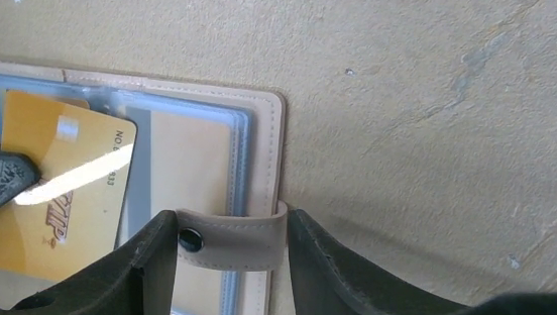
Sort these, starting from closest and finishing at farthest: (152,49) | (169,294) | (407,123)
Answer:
1. (169,294)
2. (407,123)
3. (152,49)

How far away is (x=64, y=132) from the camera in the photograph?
0.575ft

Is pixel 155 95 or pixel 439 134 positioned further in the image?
pixel 155 95

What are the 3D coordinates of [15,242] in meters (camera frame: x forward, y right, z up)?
(0.188, -0.120, -0.039)

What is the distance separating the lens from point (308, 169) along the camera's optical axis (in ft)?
0.52

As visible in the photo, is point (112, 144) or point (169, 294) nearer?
point (169, 294)

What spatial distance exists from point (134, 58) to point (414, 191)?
0.12 m

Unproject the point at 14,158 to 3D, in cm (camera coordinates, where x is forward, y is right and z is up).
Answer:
(16.8, -10.7, 0.0)

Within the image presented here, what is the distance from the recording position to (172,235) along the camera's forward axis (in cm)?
12.7

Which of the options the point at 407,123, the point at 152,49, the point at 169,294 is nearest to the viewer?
the point at 169,294

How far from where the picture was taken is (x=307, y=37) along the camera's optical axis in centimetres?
14.7

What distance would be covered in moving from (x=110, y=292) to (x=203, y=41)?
0.354 feet

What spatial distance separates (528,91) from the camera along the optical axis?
12.9 centimetres

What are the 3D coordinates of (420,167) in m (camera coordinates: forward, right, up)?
(0.145, 0.045, -0.003)

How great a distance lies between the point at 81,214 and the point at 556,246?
6.90 inches

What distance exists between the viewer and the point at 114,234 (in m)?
0.19

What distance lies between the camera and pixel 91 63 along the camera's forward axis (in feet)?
0.59

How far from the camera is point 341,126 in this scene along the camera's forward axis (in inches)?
5.93

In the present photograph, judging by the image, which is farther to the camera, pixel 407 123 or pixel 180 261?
pixel 180 261

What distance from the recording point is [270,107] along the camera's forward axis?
156mm

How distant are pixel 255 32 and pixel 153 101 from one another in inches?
1.98

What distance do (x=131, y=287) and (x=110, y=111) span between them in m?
0.11

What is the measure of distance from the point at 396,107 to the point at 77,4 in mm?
133
